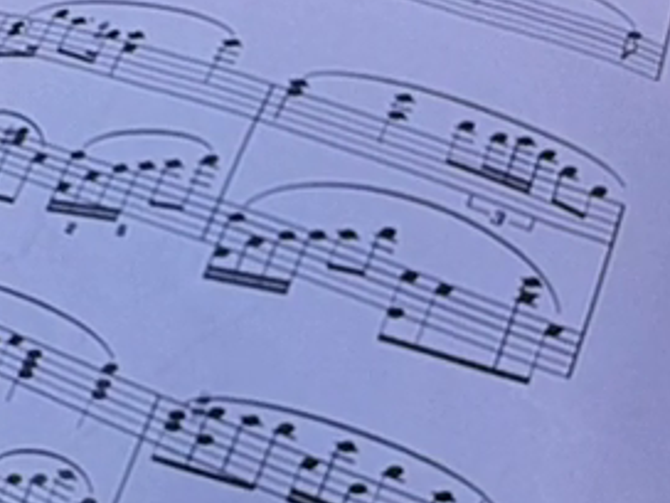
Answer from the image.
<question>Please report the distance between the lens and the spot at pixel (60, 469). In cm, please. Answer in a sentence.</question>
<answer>In this image, the depth of the spot at pixel (60, 469) is roughly 10.1cm.</answer>
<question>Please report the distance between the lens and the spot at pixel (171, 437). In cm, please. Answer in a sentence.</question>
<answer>From the viewpoint of this photo, the spot at pixel (171, 437) is 10.2cm away.</answer>
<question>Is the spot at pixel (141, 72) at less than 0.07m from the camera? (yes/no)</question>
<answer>No</answer>
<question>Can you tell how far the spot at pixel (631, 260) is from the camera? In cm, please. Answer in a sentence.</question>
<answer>The spot at pixel (631, 260) has a depth from the camera of 10.6cm.</answer>
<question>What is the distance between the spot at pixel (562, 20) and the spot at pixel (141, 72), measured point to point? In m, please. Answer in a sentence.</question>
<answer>The spot at pixel (141, 72) lies at a distance from the spot at pixel (562, 20) of about 0.061m.</answer>
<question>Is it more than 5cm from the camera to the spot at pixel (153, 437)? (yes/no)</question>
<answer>Yes</answer>
